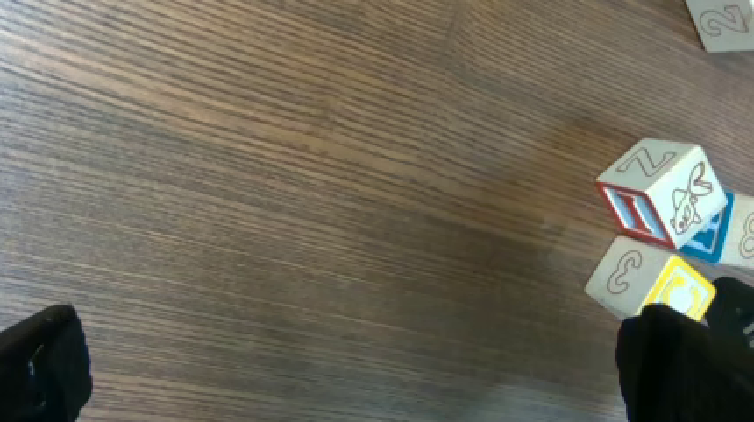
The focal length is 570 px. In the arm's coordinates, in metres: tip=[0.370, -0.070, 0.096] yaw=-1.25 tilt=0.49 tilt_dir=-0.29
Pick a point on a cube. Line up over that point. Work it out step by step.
Cube: pixel (749, 2)
Going straight down, the gripper lands at: (270, 213)
Gap right in the picture ≈ 0.180 m
Gap up in the picture ≈ 0.078 m
Picture right, in the arm's axes = (cos(yaw), sin(yaw)) = (cos(-1.25), sin(-1.25)) = (0.315, -0.949)
Picture up, in the arm's axes = (-sin(yaw), cos(yaw)) = (0.949, 0.315)
Move = gap right × picture right + gap up × picture up = 0.180 × (0.315, -0.949) + 0.078 × (0.949, 0.315) = (0.131, -0.146) m
Target = tip + move = (0.370, -0.070) + (0.131, -0.146) = (0.501, -0.216) m
Distance to move = √(0.131² + (-0.146)²) = 0.196 m
Lined up before the move (within 0.02 m)? 0.196 ≥ 0.02, so no
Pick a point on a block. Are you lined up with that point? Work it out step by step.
Block: pixel (660, 184)
Going straight down, the gripper lands at: (270, 213)
Gap right in the picture ≈ 0.141 m
Gap up in the picture ≈ 0.009 m
Picture right, in the arm's axes = (cos(yaw), sin(yaw)) = (cos(-1.25), sin(-1.25)) = (0.315, -0.949)
Picture up, in the arm's axes = (-sin(yaw), cos(yaw)) = (0.949, 0.315)
Move = gap right × picture right + gap up × picture up = 0.141 × (0.315, -0.949) + 0.009 × (0.949, 0.315) = (0.053, -0.131) m
Target = tip + move = (0.370, -0.070) + (0.053, -0.131) = (0.423, -0.201) m
Distance to move = √(0.053² + (-0.131)²) = 0.141 m
Lined up (within 0.02 m)? 0.141 ≥ 0.02, so no
